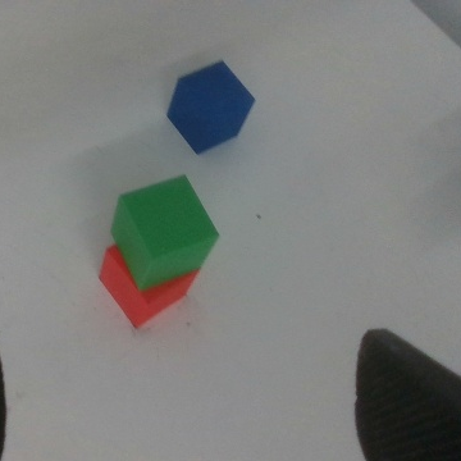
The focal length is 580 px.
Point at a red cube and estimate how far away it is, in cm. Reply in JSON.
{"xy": [136, 293], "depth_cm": 41.5}
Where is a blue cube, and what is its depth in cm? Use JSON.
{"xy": [210, 105], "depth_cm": 51.1}
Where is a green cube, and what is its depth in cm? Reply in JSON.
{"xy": [161, 228], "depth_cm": 37.0}
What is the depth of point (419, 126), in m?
0.607
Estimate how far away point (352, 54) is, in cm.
65.1
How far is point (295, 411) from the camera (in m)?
0.441
